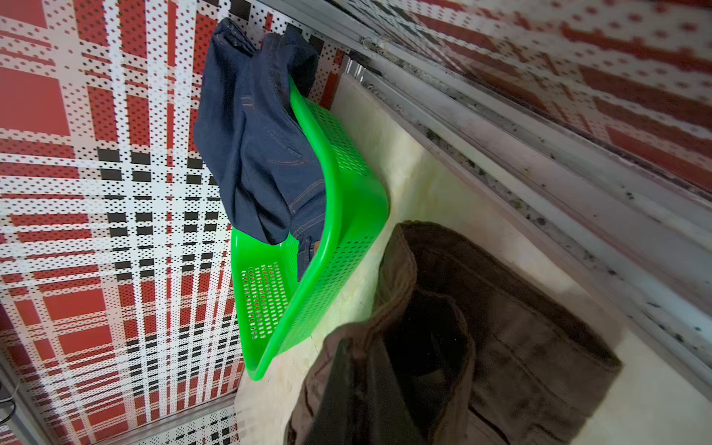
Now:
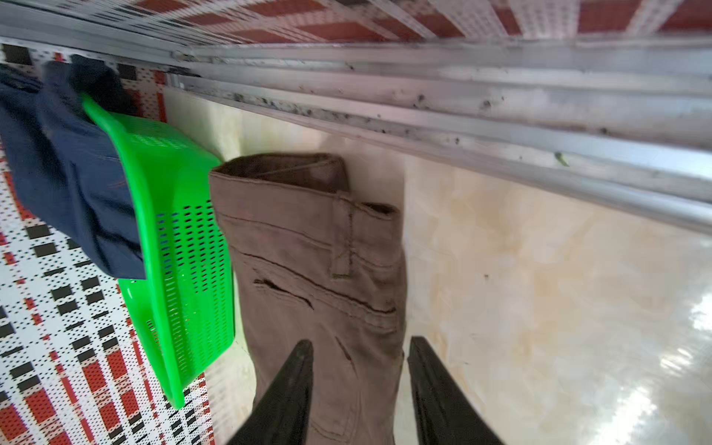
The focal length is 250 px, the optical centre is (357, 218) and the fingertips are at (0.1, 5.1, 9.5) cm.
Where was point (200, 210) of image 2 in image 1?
[357, 244]
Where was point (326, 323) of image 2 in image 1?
out of view
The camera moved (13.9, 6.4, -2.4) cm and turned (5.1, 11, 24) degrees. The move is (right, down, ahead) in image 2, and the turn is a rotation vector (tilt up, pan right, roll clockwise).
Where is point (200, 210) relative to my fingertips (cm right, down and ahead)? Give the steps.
Same point in image 1: (357, 244)
Lens distortion: small
Corrected for the turn = (357, 244) rotated by (-5.1, -11, -24) degrees = (325, 274)
Parallax in x = 325 - 200 = 125 px
Pixels from centre = 325 - 357 = -32 px
Depth = (focal length × move right - pixels from centre × move ahead) / parallax = (250 × 13.9 - (-32) × (-2.4)) / 125 = (3475 - 76.8) / 125 = 3398.2 / 125 = 27.2 cm
Right of the camera ≈ -17.3 cm
Down from the camera ≈ -0.9 cm
Offset = (right, down, depth) - fingertips = (-17.3, -0.9, 27.2) - (0.1, 5.1, 9.5) = (-17.4, -6.0, 17.7) cm
Is that point where the fingertips would close? no
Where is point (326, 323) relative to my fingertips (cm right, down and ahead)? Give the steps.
Same point in image 1: out of view, so can't triangulate
Estimated depth ≈ 18.5 cm
Right of the camera ≈ -2.4 cm
Down from the camera ≈ 7.2 cm
Offset = (right, down, depth) - fingertips = (-2.4, 7.2, 18.5) - (0.1, 5.1, 9.5) = (-2.5, 2.1, 9.0) cm
Is that point where the fingertips would close? no
